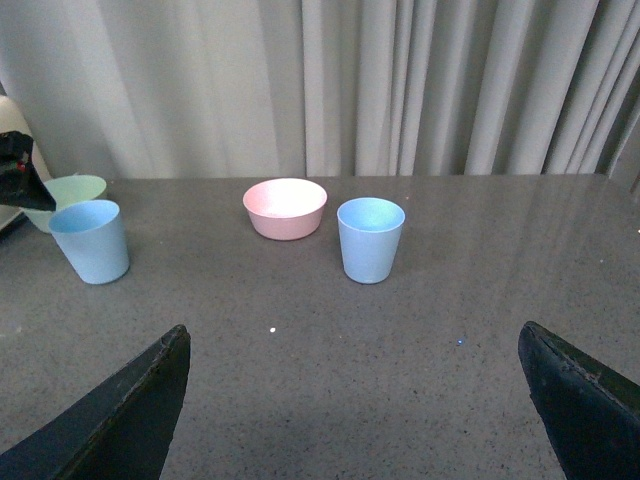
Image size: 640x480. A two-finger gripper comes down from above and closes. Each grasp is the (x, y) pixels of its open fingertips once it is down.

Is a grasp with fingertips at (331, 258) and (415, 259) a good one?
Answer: No

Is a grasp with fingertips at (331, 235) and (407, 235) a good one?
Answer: Yes

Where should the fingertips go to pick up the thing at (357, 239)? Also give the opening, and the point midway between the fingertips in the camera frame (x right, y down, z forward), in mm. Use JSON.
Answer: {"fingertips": [[331, 232], [407, 238]], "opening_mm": 90, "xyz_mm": [57, -11, 470]}

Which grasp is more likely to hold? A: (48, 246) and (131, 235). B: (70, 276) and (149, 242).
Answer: A

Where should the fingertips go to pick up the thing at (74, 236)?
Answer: [[49, 248], [131, 225]]

